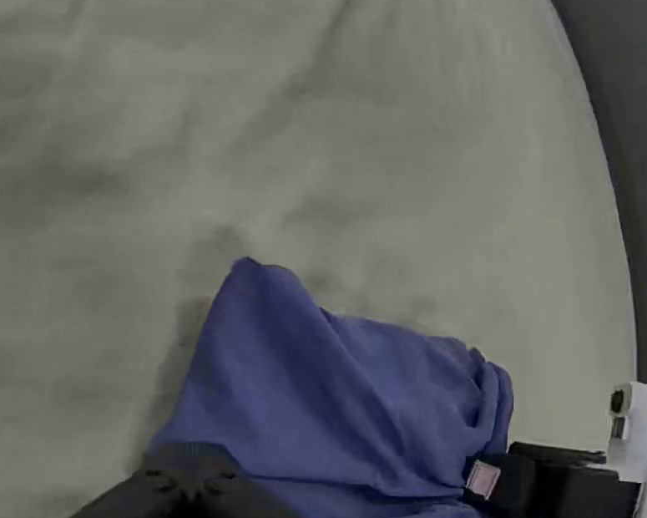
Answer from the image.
Q: How far does the spot at [357, 210] lie from the point of view of this shot? I need it in inches. Roughly is fine.
A: 11 inches.
Q: Camera distance of the spot at [549, 203]? I need it in inches. Roughly is fine.
A: 23 inches.
Q: When you look at this photo, can you tell me which of the two, the spot at [48, 403] or the spot at [363, 155], is positioned farther away from the camera that took it?
A: The spot at [363, 155].
Q: How much distance separates the camera from the spot at [432, 179]? I need it in inches. Roughly is fine.
A: 14 inches.
